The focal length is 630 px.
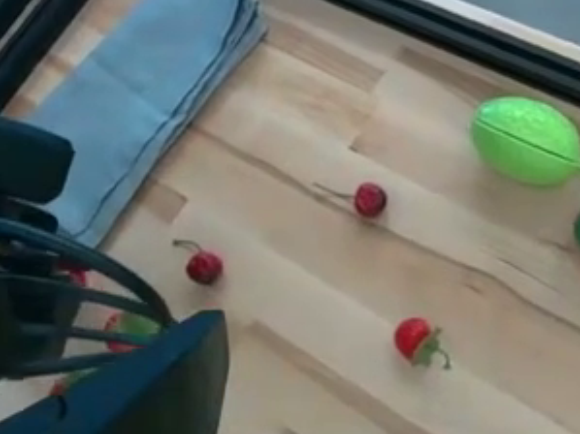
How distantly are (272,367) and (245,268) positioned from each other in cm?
7.0

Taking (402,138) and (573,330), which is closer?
(573,330)

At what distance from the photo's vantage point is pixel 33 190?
1.192 ft

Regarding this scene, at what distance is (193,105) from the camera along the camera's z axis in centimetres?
48.5

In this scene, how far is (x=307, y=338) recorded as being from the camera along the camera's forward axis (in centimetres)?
40.7

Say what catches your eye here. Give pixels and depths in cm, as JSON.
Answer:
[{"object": "green fruit", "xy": [530, 140], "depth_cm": 35.9}]

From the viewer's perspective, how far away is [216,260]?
0.432 metres

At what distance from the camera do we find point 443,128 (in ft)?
1.386

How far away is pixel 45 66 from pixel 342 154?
28.3 centimetres

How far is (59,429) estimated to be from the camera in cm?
6.8

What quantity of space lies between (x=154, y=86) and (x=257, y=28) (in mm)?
90

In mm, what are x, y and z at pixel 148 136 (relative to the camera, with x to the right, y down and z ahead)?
(-102, -59, 486)

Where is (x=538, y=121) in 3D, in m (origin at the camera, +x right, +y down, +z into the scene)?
(0.147, -0.057, 0.360)

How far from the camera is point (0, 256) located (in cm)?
32.3

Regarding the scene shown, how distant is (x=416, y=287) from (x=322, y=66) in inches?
7.19

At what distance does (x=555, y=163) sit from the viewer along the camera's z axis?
35.7 cm

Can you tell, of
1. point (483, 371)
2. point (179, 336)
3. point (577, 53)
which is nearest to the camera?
point (179, 336)

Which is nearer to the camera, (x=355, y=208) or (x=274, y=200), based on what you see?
(x=355, y=208)
